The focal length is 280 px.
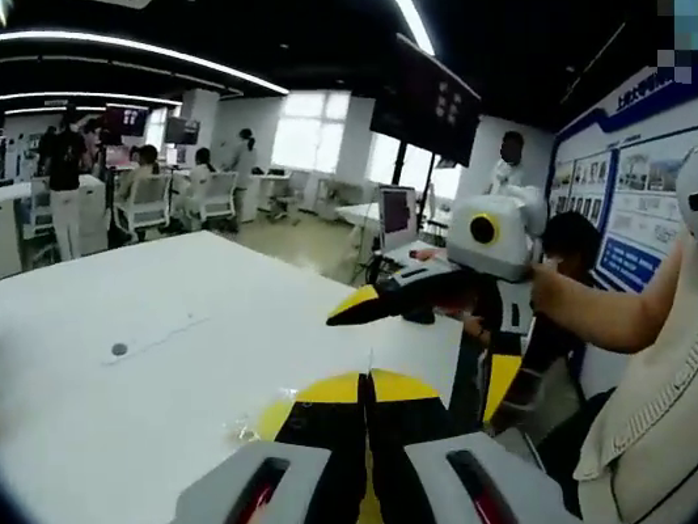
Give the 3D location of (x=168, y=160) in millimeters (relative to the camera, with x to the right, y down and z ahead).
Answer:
(-2499, -1324, 3023)

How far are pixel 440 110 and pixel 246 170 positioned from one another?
129.89 inches

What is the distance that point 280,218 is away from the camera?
494.0 centimetres

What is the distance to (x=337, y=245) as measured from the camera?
4059 millimetres

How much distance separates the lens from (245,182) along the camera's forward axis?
365.2 cm

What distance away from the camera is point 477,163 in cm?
410.2

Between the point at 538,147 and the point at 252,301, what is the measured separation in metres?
4.868

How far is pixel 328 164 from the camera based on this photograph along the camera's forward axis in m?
5.213

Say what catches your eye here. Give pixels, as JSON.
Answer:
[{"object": "long white table", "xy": [136, 360]}]

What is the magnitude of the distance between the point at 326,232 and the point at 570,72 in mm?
4387

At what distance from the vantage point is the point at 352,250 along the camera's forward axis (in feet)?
12.712

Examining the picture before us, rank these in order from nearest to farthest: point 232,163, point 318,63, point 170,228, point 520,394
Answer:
point 520,394
point 170,228
point 232,163
point 318,63

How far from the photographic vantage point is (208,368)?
0.462 m

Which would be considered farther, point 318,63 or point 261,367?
point 318,63

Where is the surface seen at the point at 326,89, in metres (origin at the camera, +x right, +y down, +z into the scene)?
(-0.503, -3.512, 4.904)

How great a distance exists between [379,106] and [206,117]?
663.4 centimetres

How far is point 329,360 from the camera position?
56.7 centimetres

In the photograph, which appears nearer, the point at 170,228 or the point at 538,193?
the point at 538,193
